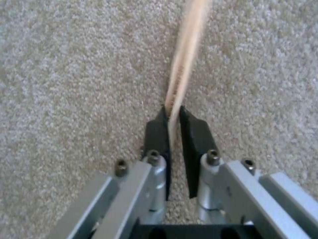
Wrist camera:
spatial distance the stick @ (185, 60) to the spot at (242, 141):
64 mm
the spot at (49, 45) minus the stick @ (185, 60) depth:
26 mm
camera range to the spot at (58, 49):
154 mm
